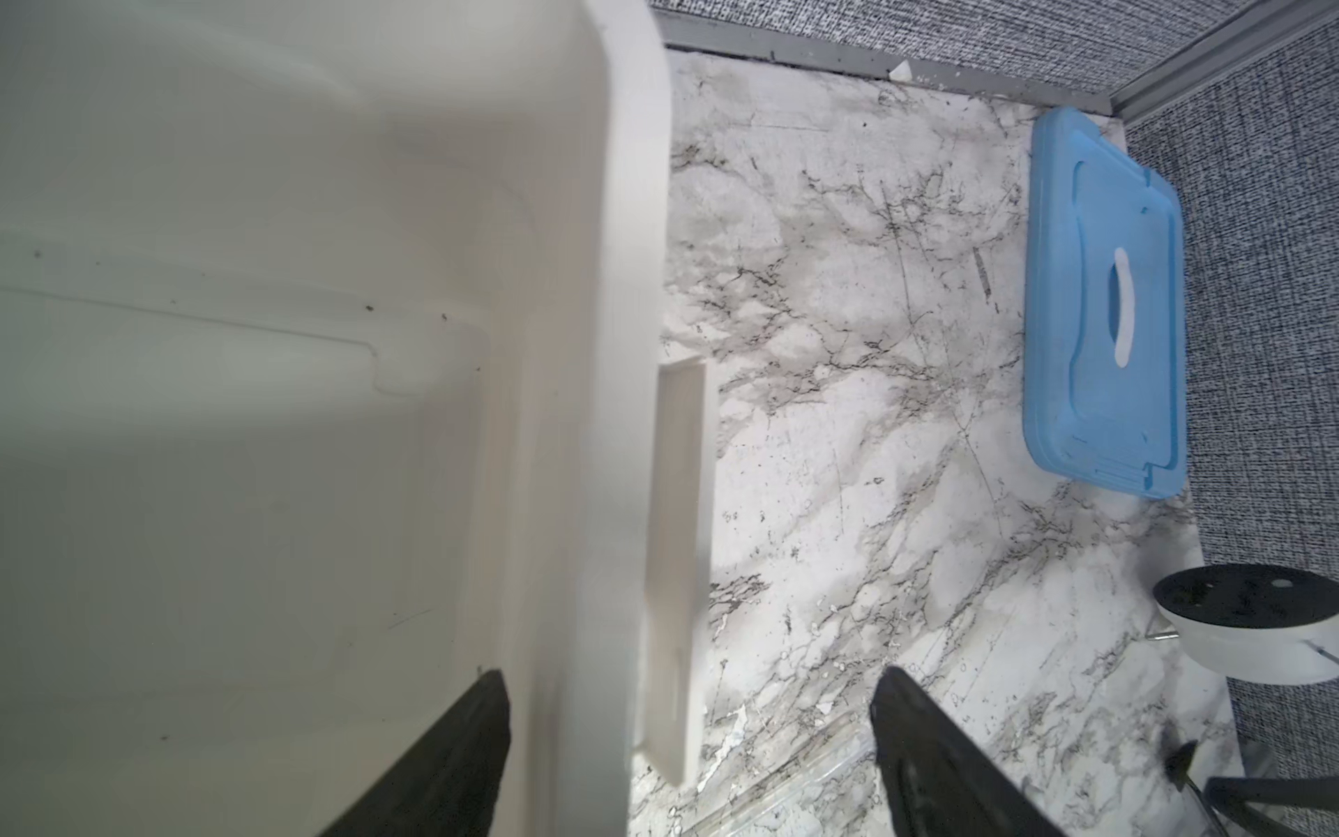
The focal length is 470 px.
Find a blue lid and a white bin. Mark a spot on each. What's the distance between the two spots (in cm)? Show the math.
Blue lid: at (1104, 338), depth ~ 44.3 cm
White bin: at (379, 489), depth ~ 21.0 cm
Gap in the image plane ~ 54.2 cm
Depth gap = 44.3 - 21.0 = 23.3 cm
Distance = sqrt(gap in the image plane**2 + depth gap**2) = sqrt(54.2**2 + 23.3**2) = 59.0 cm
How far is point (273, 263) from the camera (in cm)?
20.2
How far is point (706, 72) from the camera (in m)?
0.30
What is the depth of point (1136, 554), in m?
0.46
